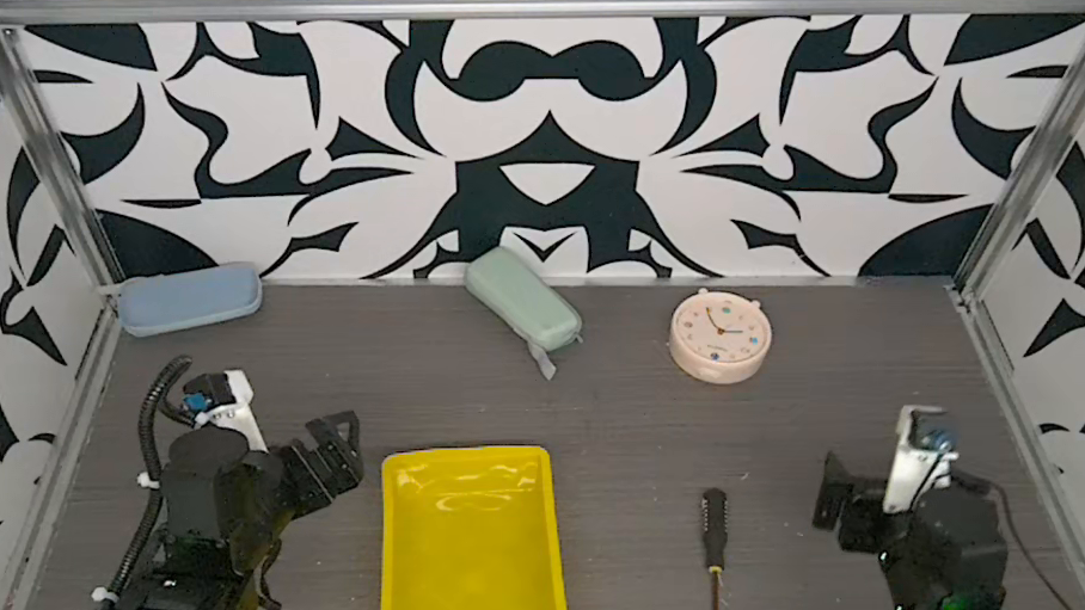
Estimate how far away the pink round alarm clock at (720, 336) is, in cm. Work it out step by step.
Endpoints: (666, 336), (773, 336)
Physical span: about 13.8 cm
Span in pixels = 773 - 666 = 107 px
Focal length: about 910 px
Distance = focal length * physical span / span in pixels = 910 * 13.8 / 107 = 117.4 cm
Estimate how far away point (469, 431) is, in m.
1.093
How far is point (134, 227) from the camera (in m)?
1.193
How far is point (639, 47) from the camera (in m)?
1.024
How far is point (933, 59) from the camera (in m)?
1.034
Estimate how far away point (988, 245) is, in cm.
119.9
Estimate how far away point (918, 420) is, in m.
0.746
